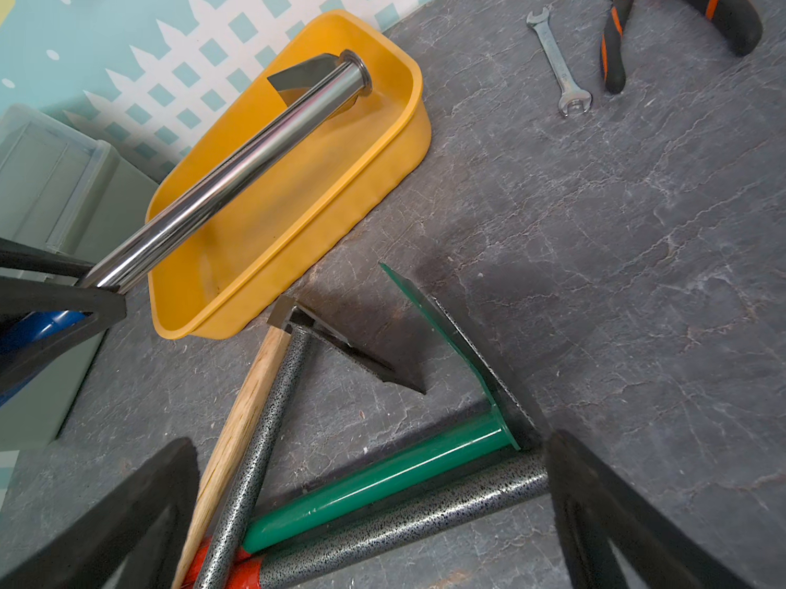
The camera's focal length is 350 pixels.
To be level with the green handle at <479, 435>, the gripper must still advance 9 cm.
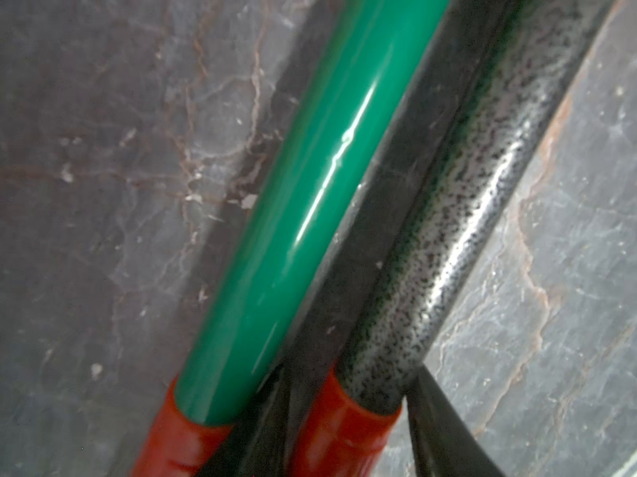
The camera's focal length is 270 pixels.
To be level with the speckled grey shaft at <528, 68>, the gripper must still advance 1 cm.
